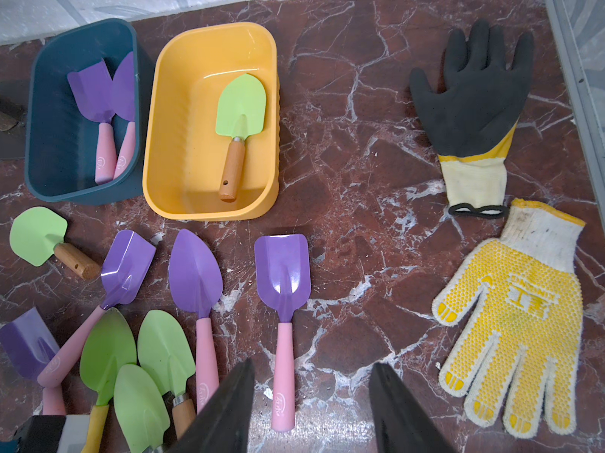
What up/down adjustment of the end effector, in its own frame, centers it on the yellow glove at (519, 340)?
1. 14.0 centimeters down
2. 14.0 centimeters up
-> 1
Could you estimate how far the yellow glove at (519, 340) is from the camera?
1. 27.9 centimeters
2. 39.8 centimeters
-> 1
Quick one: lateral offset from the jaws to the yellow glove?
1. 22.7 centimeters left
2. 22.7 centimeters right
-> 2
